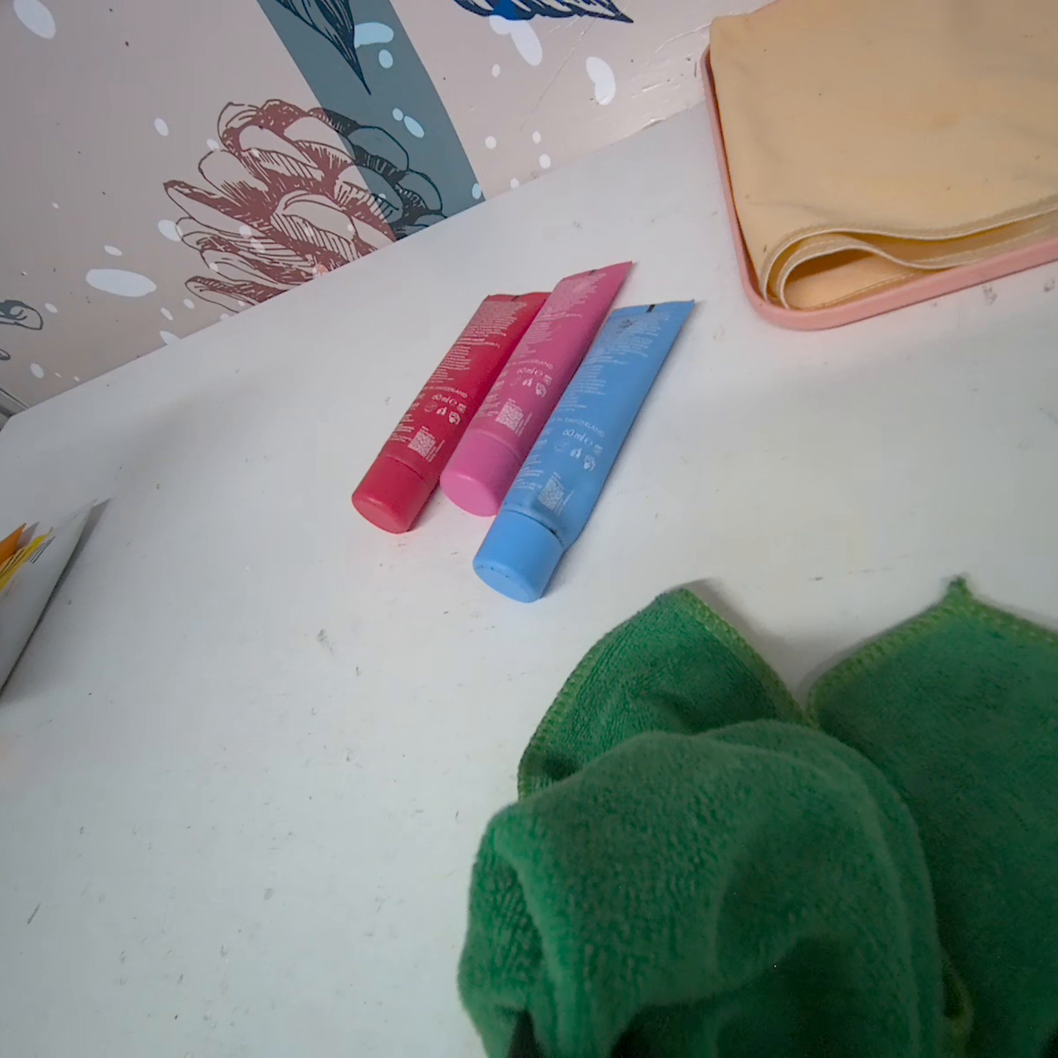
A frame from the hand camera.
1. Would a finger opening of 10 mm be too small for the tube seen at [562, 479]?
yes
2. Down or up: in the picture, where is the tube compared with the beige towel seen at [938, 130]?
down
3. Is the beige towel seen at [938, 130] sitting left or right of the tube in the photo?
right
